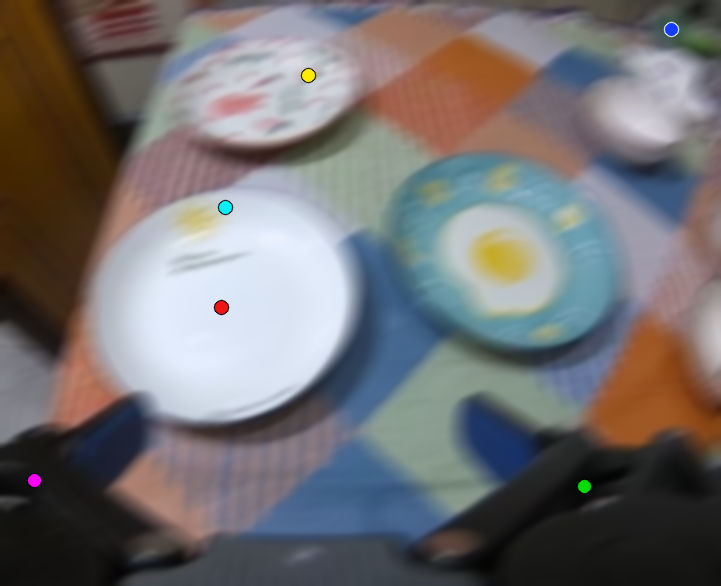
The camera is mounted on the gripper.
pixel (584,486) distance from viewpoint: 87 mm.
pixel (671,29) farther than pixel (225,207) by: 151 mm.
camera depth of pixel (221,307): 376 mm.
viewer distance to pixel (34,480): 71 mm.
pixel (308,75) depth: 538 mm.
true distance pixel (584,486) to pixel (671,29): 758 mm.
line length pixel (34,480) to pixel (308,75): 547 mm.
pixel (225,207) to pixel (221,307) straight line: 89 mm.
